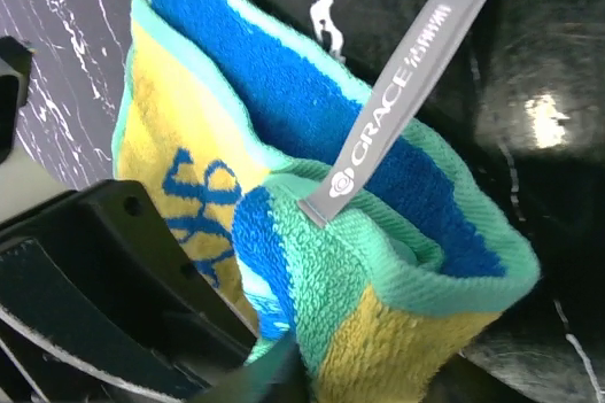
Q1. Is the towel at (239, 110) left or right of the gripper, and by how much in mm? Digits only. Count right as positive.
A1. -38

